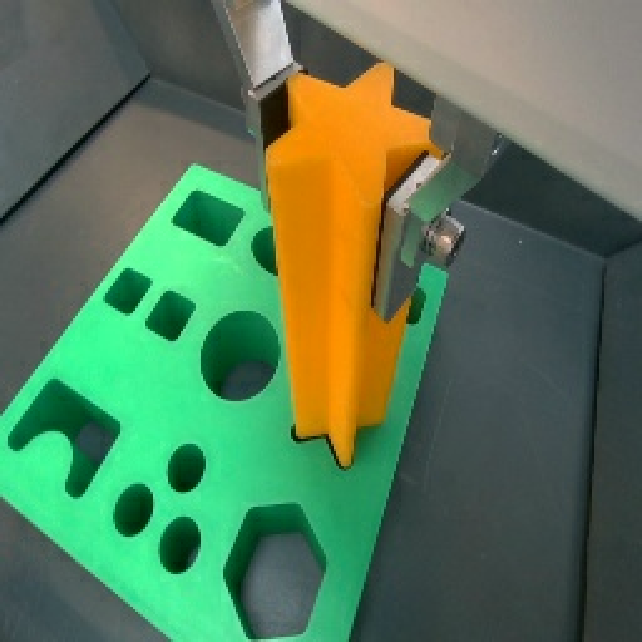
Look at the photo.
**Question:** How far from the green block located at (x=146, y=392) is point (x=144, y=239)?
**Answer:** The distance is about 4.1 inches.

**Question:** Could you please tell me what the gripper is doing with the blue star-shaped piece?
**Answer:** The star-shaped piece is orange rather than blue, and the gripper is holding it over the green board.

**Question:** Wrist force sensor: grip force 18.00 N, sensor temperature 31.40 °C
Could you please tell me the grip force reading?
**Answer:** 18.00 N

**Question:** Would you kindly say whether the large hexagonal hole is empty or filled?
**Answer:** It is empty

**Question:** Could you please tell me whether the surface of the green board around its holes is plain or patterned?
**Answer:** Plain, solid green

